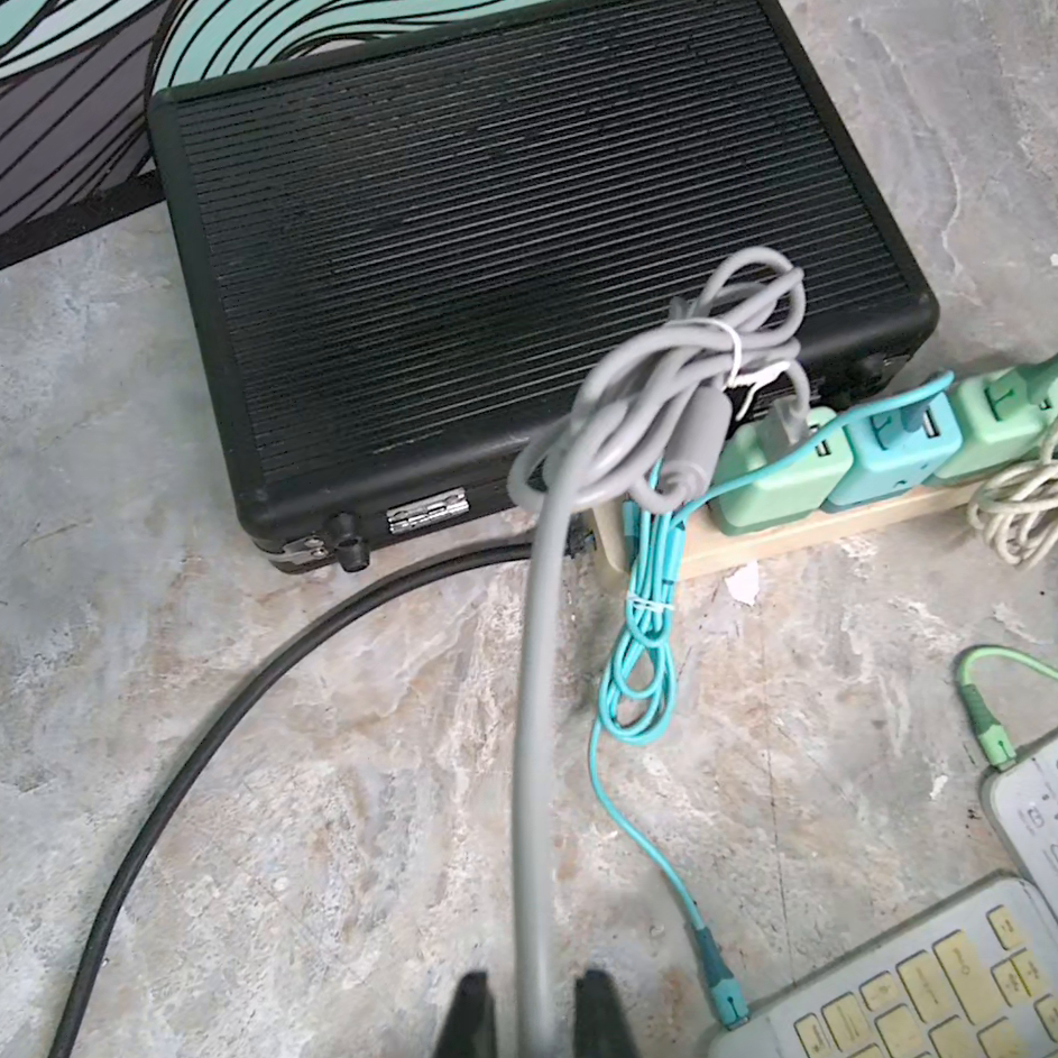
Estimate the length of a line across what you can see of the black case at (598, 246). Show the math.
Real span ~ 29.0 cm
Opposite edges: (199, 343), (871, 181)
Apparent span = sqrt((871 - 199)**2 + (343 - 181)**2) = 691 px
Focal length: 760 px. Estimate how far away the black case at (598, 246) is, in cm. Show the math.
Distance from the camera = focal length * real span / apparent span = 760 * 29.0 / 691 = 31.9 cm
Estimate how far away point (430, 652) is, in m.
0.33
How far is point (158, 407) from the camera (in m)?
0.36
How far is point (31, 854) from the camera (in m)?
0.30
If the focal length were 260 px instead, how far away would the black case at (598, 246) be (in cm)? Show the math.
Distance from the camera = focal length * real span / apparent span = 260 * 29.0 / 691 = 10.9 cm
